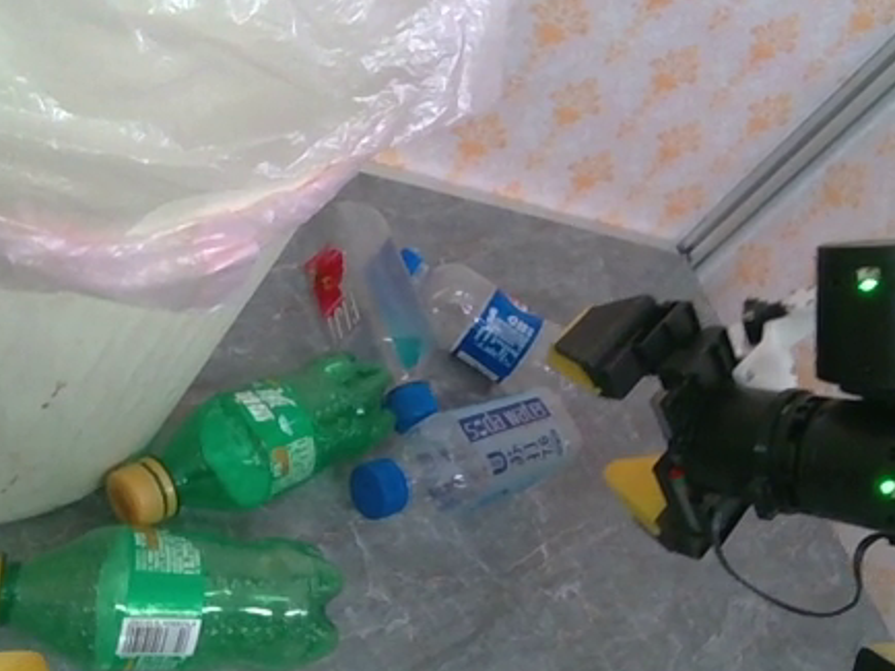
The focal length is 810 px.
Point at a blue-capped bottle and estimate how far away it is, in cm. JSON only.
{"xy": [483, 327], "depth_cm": 56.3}
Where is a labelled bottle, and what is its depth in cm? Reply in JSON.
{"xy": [475, 455], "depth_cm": 47.2}
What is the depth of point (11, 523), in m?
0.371
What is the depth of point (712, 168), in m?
0.861
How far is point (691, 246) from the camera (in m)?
0.944
